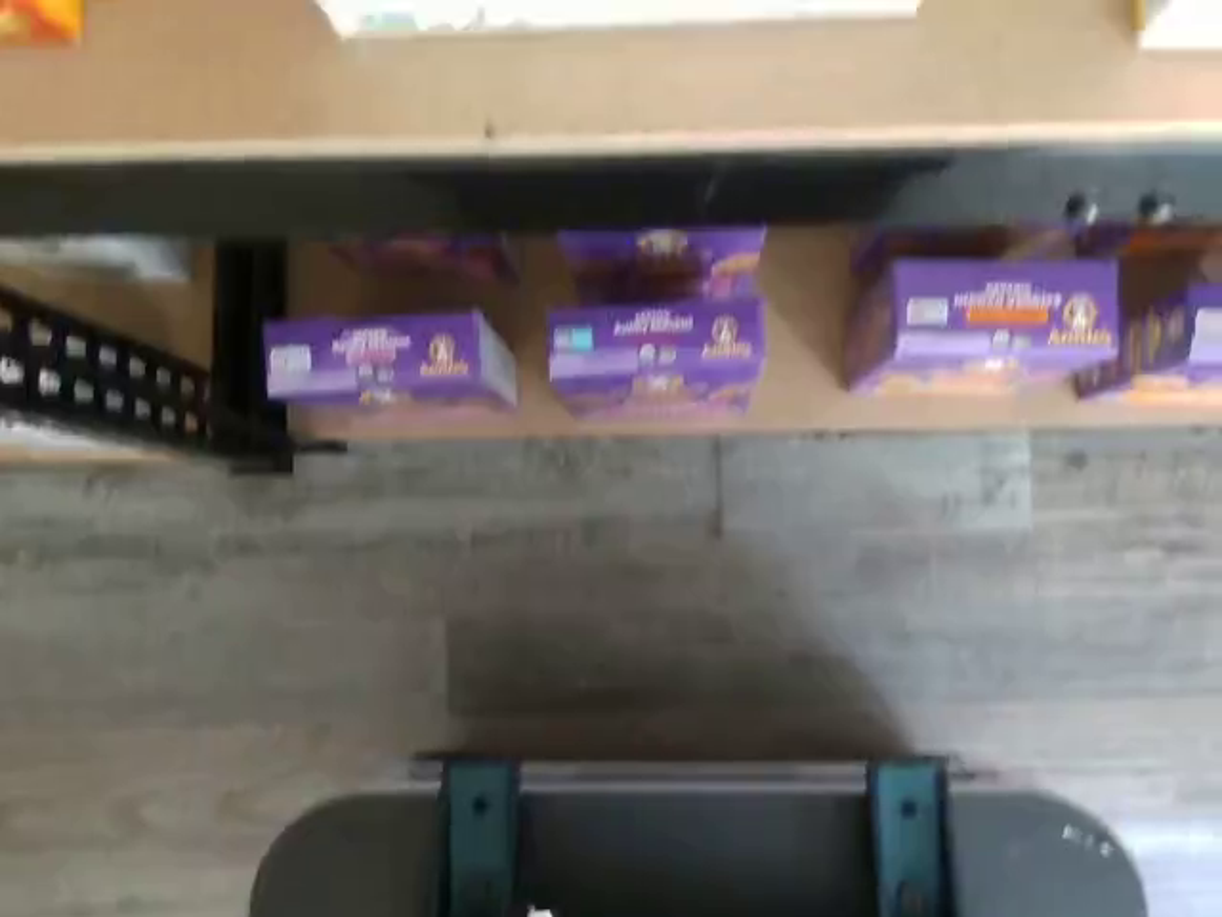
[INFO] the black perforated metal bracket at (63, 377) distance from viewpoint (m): 0.637
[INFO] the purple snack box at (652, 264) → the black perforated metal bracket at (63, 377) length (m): 0.388
